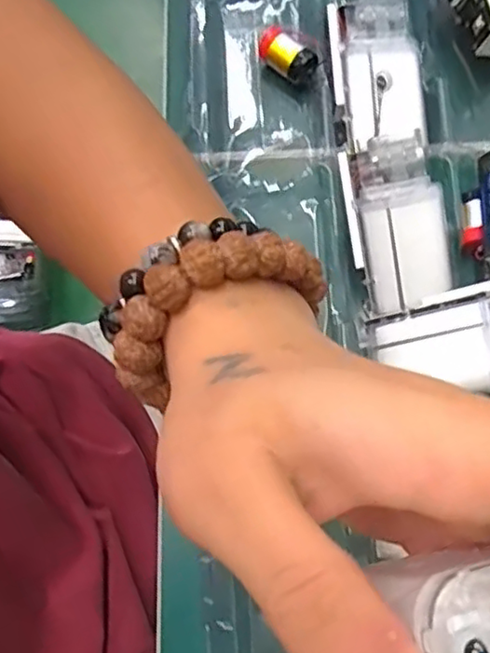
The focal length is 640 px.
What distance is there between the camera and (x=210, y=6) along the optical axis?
14.05 inches

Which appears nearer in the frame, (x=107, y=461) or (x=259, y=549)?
(x=259, y=549)

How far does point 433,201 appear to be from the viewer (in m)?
0.28

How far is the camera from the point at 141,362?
18.3cm

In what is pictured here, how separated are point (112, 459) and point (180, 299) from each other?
0.27 m

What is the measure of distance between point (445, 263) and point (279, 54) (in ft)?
0.43

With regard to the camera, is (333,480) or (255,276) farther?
(255,276)

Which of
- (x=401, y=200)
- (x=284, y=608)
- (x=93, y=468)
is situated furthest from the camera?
(x=93, y=468)

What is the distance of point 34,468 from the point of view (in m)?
0.39

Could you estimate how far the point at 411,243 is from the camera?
0.29 m

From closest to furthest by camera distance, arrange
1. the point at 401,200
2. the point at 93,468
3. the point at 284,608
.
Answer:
1. the point at 284,608
2. the point at 401,200
3. the point at 93,468

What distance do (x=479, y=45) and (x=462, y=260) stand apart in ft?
0.33

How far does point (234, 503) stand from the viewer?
120 millimetres

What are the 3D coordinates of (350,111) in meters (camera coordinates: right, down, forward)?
(0.050, -0.099, 0.310)

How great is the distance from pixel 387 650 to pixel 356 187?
0.705 feet

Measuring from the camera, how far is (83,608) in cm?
38.6

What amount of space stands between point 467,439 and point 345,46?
0.818ft

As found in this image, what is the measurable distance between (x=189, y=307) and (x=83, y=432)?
27.0cm

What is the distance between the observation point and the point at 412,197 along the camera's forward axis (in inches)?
11.01

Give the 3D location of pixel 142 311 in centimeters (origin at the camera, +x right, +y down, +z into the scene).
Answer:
(-2.7, -0.3, 17.4)

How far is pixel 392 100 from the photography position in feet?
1.02

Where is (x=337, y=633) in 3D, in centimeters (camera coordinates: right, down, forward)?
(1.6, 5.4, 10.5)

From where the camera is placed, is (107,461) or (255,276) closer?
(255,276)
